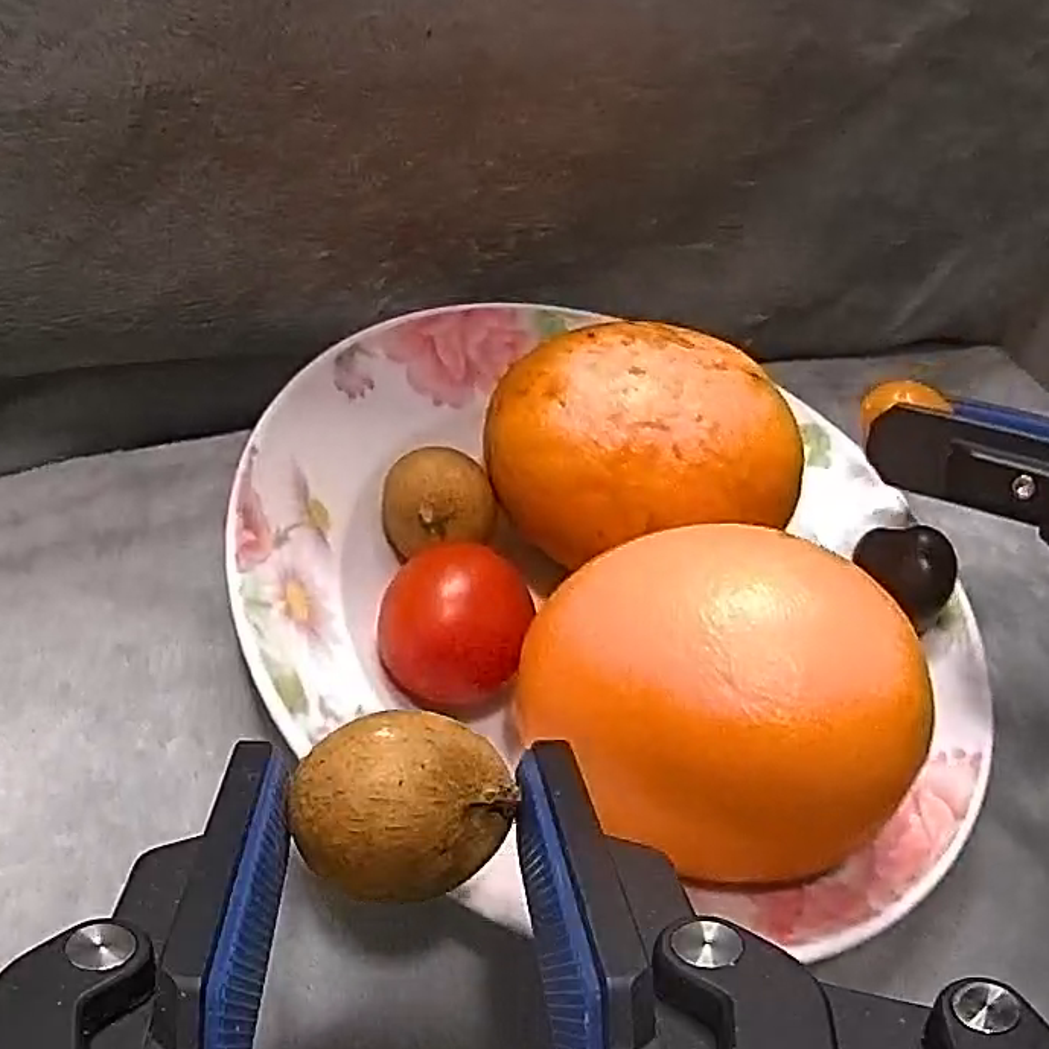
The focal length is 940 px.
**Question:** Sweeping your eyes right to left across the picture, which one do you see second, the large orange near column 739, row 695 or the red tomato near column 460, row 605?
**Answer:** the red tomato

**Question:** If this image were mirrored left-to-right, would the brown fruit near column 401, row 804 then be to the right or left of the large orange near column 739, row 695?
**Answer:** right

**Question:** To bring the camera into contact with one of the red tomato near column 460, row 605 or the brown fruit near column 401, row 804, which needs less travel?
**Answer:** the brown fruit

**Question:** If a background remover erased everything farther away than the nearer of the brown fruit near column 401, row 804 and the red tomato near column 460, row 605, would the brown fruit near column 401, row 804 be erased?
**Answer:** no

